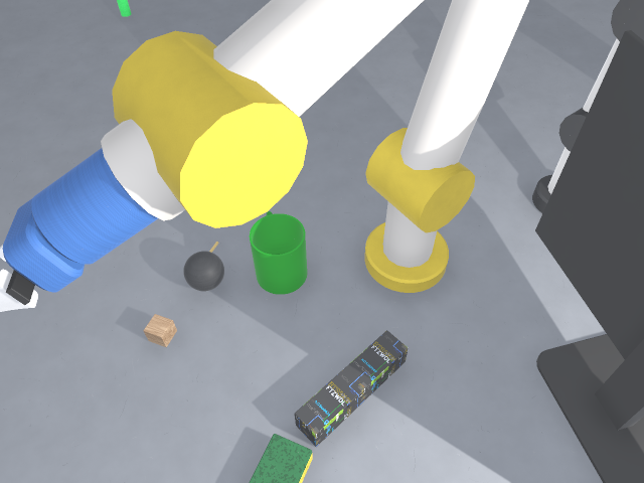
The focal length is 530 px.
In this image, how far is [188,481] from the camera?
70.9cm

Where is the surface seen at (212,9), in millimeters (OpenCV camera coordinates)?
(-312, -663, 1529)

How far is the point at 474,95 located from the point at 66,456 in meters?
0.72

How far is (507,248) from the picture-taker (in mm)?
957

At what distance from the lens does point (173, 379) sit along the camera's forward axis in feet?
2.63

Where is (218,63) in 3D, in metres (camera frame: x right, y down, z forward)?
(-0.076, -0.131, 0.395)

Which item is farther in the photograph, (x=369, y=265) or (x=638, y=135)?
(x=369, y=265)

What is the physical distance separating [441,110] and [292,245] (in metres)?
0.36

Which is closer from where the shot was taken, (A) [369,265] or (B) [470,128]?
(B) [470,128]

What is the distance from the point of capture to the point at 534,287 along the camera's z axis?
901 millimetres

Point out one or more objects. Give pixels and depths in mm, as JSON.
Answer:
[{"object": "box", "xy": [350, 387], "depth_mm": 742}, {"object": "ball", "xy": [203, 271], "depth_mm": 857}, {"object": "monitor", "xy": [635, 258], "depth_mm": 670}, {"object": "mug", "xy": [279, 240], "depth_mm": 923}]

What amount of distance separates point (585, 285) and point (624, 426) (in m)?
0.20

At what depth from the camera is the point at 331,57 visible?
1.372ft

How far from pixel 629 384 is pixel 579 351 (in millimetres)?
123

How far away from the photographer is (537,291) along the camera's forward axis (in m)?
0.90

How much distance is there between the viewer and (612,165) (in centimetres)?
67.6

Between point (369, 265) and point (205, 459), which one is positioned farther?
point (369, 265)

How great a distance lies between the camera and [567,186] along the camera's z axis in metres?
0.77
